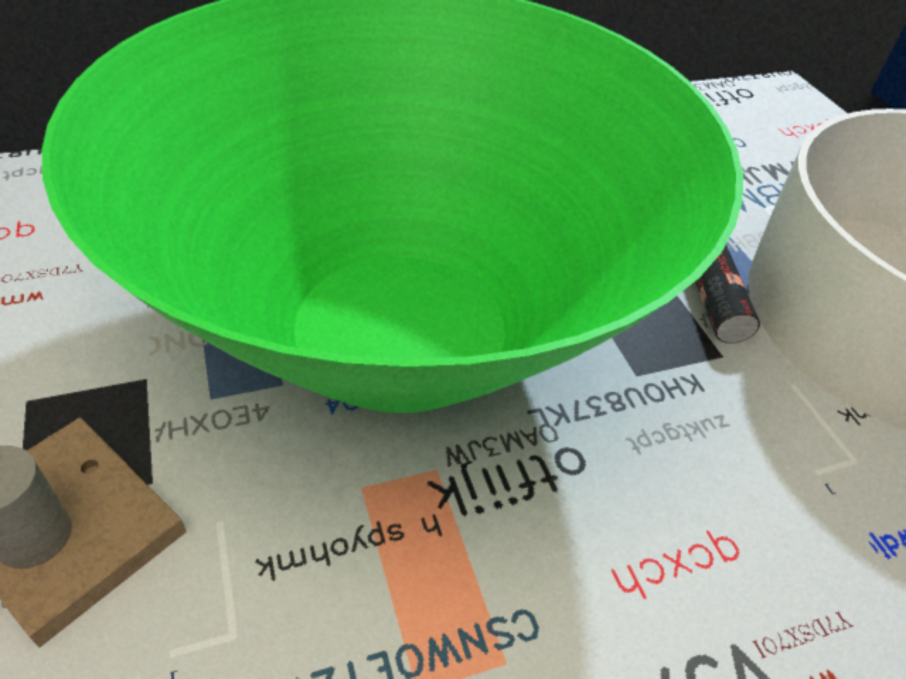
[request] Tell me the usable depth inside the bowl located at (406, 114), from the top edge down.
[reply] Approximately 11 centimeters.
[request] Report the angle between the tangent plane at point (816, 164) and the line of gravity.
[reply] Approximately 2 deg.
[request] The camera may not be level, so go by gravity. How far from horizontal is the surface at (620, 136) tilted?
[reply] Approximately 60 deg.
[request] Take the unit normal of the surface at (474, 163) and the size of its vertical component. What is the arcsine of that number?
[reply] Approximately 34 deg.
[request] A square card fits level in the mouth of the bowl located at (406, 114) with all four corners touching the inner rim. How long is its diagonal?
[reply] Approximately 23 centimeters.
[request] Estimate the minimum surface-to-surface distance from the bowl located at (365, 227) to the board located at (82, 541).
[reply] Approximately 6 centimeters.
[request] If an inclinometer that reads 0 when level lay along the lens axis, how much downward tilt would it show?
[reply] Approximately 47 deg.
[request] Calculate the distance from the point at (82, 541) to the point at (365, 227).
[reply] Approximately 19 centimeters.
